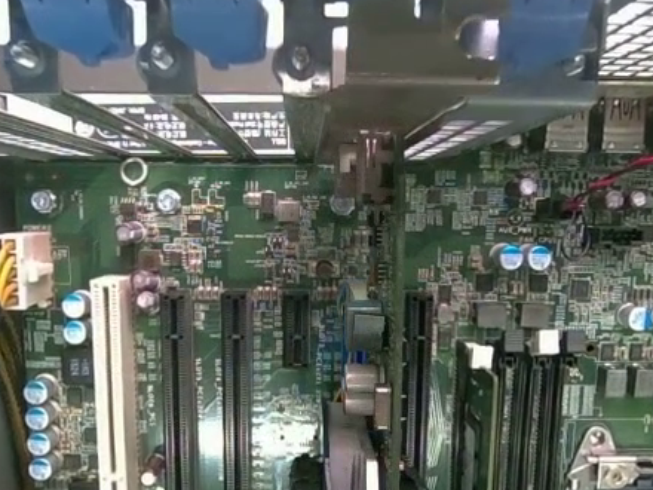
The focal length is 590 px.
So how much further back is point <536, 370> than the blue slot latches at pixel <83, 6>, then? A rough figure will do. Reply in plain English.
Approximately 12 cm.
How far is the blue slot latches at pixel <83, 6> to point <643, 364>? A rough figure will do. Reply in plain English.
approx 20 cm
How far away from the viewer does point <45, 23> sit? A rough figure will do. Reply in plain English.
8 cm, roughly.
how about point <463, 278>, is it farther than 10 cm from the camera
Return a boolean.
True
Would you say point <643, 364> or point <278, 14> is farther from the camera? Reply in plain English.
That would be point <643, 364>.
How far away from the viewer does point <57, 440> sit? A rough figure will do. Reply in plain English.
Around 19 cm.
